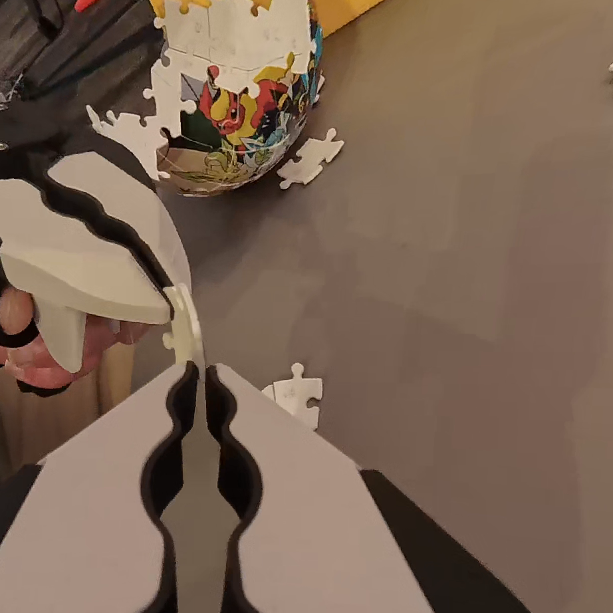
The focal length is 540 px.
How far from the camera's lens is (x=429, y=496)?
0.195 m

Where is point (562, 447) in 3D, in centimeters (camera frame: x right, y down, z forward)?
(8.0, 4.8, 18.7)

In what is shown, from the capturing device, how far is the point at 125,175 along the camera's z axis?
20.5 cm

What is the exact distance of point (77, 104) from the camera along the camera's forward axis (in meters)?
2.667

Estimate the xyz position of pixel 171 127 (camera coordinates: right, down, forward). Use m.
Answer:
(-0.067, -0.082, 0.270)

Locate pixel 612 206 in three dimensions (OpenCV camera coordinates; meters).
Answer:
(0.104, -0.031, 0.230)

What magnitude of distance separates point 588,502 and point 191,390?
13.0 centimetres

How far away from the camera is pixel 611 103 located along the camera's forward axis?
0.256 meters

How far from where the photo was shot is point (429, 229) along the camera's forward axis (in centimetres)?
26.4

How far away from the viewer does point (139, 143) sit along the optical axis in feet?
0.992

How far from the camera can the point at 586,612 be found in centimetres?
15.7

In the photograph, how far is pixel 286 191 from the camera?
0.329 metres

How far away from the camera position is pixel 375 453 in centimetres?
21.3
